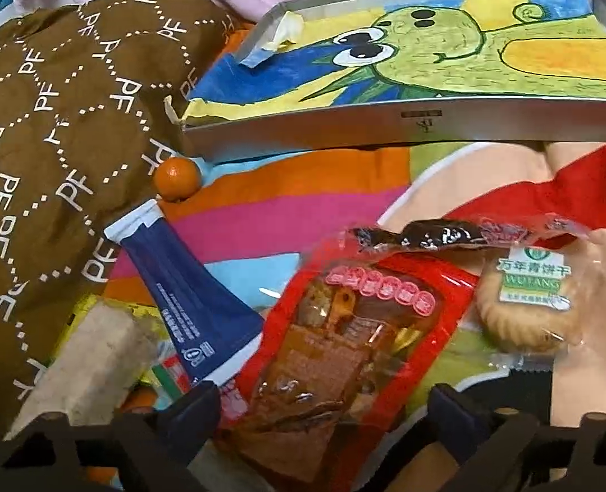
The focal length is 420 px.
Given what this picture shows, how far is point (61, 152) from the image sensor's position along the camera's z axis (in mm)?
294

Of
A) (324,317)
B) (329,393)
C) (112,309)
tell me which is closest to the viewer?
(329,393)

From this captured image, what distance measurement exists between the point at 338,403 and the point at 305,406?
0.45 inches

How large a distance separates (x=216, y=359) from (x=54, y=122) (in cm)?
29.0

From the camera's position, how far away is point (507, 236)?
17.5 cm

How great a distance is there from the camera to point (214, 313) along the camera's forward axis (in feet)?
0.652

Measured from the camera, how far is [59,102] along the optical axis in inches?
12.93

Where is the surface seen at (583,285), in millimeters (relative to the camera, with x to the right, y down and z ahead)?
(135, 16, 167)

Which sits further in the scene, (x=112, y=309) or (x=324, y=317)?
(x=112, y=309)

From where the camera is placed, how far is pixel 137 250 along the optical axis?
0.811ft

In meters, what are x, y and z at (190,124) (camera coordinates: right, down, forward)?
(-0.080, -0.088, 0.283)

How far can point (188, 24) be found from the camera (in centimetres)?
37.3

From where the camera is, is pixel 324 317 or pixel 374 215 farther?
pixel 374 215

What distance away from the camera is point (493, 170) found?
219mm

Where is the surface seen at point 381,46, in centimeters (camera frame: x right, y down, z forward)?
(6.7, -18.2, 34.2)

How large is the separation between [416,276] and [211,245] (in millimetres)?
125

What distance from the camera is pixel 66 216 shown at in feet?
0.884

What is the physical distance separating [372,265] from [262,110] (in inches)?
7.42

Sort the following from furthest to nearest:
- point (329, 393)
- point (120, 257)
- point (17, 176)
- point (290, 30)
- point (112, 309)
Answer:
point (290, 30) > point (17, 176) > point (120, 257) > point (112, 309) > point (329, 393)

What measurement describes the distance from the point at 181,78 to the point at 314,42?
0.135 m

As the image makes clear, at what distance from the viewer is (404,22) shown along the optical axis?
36.2 centimetres

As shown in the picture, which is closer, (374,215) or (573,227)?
(573,227)

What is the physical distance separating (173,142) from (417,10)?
0.903 feet
